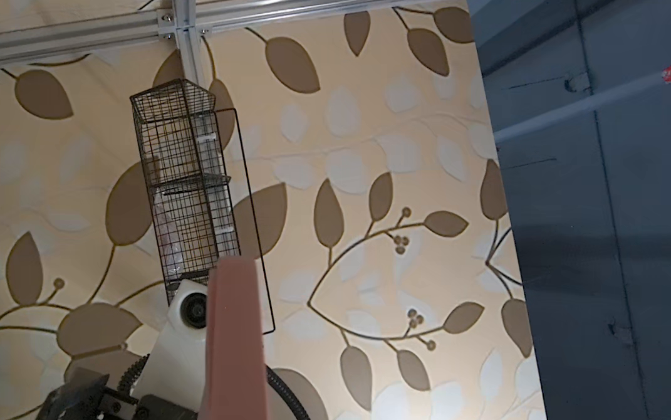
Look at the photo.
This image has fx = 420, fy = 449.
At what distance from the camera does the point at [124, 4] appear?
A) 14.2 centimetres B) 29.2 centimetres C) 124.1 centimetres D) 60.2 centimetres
D
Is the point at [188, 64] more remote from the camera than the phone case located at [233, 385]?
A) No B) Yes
B
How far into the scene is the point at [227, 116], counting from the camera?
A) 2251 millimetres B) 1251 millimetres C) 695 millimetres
C
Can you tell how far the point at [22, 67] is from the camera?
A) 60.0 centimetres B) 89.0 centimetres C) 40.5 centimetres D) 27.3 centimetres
A
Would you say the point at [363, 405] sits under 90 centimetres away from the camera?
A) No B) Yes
B
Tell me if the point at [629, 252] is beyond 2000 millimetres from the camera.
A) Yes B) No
A
